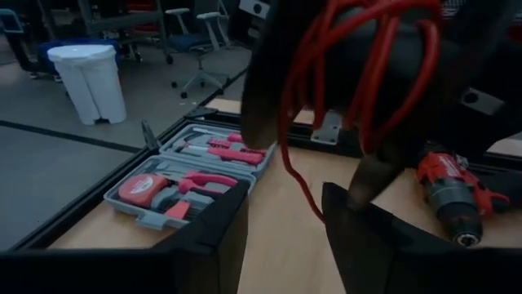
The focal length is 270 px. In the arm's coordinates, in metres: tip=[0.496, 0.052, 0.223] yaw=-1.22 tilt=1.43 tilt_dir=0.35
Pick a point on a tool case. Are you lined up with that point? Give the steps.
Tool case: pixel (182, 163)
Spot straight below the gripper: below the picture
Gap right in the picture ~ -0.147 m
Gap up in the picture ~ 0.306 m
Picture right, in the arm's axes = (cos(yaw), sin(yaw)) = (cos(-1.22), sin(-1.22)) = (0.344, -0.939)
Picture up, in the arm's axes = (-sin(yaw), cos(yaw)) = (0.939, 0.344)
Move = gap right * picture right + gap up * picture up = -0.147 * (0.344, -0.939) + 0.306 * (0.939, 0.344) = (0.237, 0.243) m
New position = tip + move = (0.496, 0.052) + (0.237, 0.243) = (0.733, 0.295) m
Distance to move = sqrt(0.237**2 + 0.243**2) = 0.339 m
Lined up (within 0.02 m)? 0.339 >= 0.02, so no
